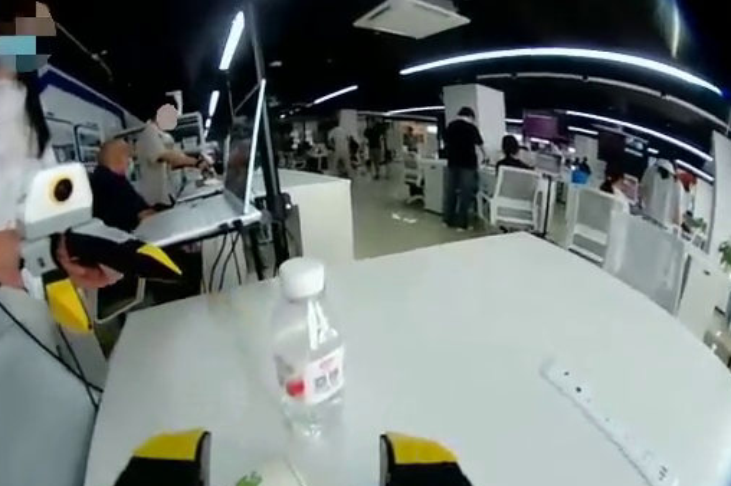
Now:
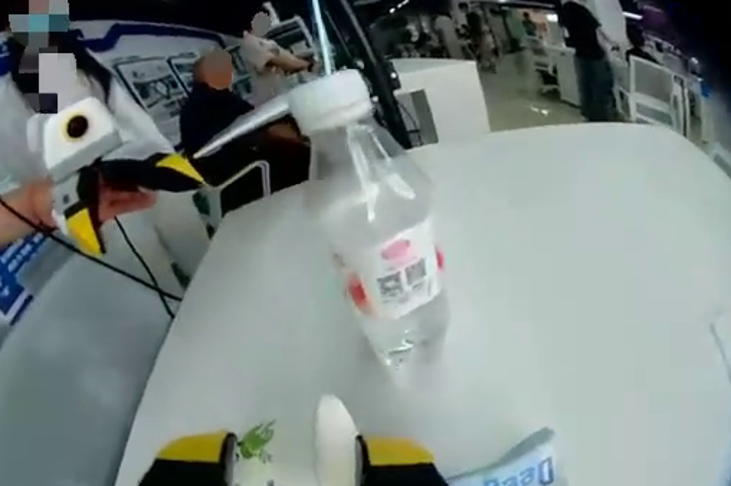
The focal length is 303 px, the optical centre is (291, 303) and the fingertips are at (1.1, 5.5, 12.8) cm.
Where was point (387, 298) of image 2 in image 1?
[318, 390]
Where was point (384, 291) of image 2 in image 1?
[317, 386]
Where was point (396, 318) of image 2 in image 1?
[317, 401]
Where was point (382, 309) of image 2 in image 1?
[312, 397]
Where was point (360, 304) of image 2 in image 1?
[296, 393]
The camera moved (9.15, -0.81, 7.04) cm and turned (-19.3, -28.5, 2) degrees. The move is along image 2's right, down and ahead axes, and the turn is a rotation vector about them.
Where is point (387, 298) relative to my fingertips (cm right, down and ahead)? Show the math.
In image 1: (318, 390)
Lens distortion: small
Without the rotation = (318, 390) rotated by (19.3, 28.5, -2) degrees = (490, 286)
Shift in x = 490 − 387 = 103 px
Pixels from centre = 490 − 291 = 199 px
Depth = (focal length × move right − pixels from centre × move ahead) / shift = (303 × 9.15 − 199 × 7.04) / 103 = (2772.45 − 1400.96) / 103 = 1371.49 / 103 = 13.3 cm
Right of the camera ≈ 4.4 cm
Down from the camera ≈ -0.2 cm
From the fingertips = (right, down, depth) − fingertips = (4.4, -0.2, 13.3) − (1.1, 5.5, 12.8) = (3.3, -5.7, 0.5) cm
Between the fingers? no
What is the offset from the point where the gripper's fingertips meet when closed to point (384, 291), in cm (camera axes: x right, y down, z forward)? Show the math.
In image 1: (317, 386)
Lens distortion: small
Without the rotation = (317, 386) rotated by (19.3, 28.5, -2) degrees = (489, 281)
Shift in x = 489 − 384 = 105 px
Pixels from centre = 489 − 291 = 198 px
Depth = (focal length × move right − pixels from centre × move ahead) / shift = (303 × 9.15 − 198 × 7.04) / 105 = (2772.45 − 1393.92) / 105 = 1378.53 / 105 = 13.1 cm
Right of the camera ≈ 4.2 cm
Down from the camera ≈ -0.6 cm
From the fingertips = (right, down, depth) − fingertips = (4.2, -0.6, 13.1) − (1.1, 5.5, 12.8) = (3.1, -6.1, 0.3) cm
Between the fingers? no
